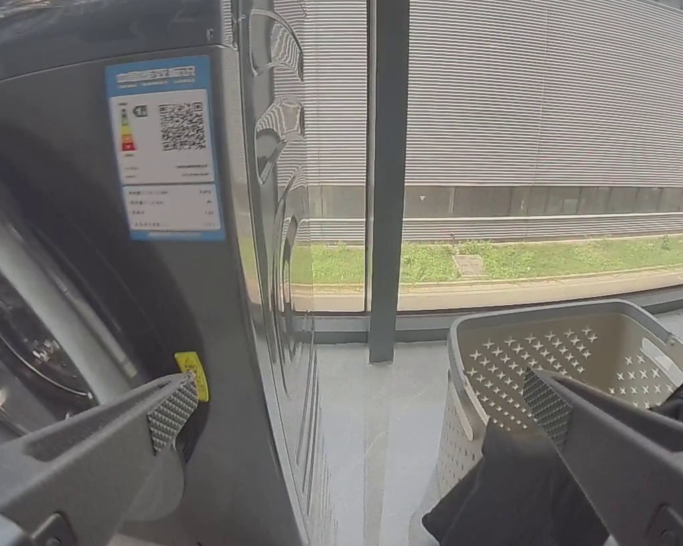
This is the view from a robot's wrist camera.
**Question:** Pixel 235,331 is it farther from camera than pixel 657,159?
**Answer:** no

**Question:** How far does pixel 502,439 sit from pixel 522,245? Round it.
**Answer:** The distance is about 75 cm.

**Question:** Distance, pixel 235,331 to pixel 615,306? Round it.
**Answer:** Around 63 cm.

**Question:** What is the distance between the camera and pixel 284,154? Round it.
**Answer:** Pixel 284,154 sits about 35 cm away.

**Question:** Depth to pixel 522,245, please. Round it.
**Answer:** It's about 95 cm away.

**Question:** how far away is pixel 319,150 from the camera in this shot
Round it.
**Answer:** Estimated at 80 cm.

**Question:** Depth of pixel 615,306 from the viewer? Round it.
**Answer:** 53 cm or so.

